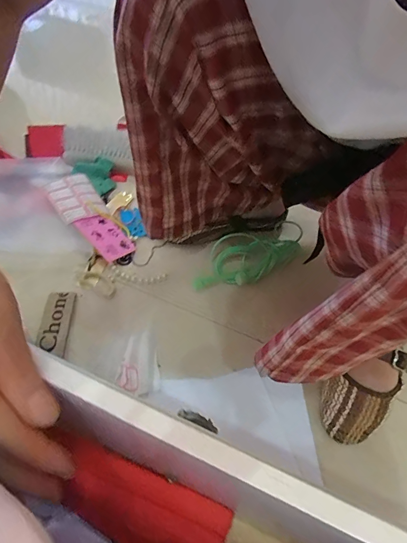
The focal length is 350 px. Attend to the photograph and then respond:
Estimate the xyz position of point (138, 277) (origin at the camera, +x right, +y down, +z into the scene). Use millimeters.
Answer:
(-108, 10, 576)

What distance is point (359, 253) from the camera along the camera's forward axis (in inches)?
10.59

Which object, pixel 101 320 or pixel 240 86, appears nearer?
pixel 240 86

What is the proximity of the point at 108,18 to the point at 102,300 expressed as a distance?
67.7 cm

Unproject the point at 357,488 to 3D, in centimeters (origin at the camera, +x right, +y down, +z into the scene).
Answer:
(18.4, 25.8, 41.3)

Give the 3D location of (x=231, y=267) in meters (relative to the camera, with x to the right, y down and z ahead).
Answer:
(0.050, -0.006, 0.613)

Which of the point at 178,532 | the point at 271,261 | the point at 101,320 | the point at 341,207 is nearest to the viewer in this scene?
the point at 178,532

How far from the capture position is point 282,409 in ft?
1.511

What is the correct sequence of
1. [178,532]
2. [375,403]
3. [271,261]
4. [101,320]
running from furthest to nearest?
1. [271,261]
2. [101,320]
3. [375,403]
4. [178,532]

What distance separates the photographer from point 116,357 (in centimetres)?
48.6

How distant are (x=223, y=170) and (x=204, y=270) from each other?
0.669ft

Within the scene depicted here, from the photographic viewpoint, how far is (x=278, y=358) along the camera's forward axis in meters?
0.337

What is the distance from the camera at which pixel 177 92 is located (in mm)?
312

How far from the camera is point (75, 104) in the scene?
87.5 centimetres

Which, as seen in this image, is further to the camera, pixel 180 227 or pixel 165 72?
pixel 180 227

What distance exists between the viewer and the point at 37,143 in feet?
2.644

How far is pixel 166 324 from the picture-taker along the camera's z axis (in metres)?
0.524

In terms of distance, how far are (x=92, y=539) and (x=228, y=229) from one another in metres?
0.496

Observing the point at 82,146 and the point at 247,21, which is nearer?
the point at 247,21

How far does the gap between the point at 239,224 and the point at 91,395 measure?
49.2 centimetres

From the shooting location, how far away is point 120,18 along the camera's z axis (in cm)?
27.7

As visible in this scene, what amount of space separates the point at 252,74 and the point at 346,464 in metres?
0.448

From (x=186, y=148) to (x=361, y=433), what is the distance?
0.401 metres
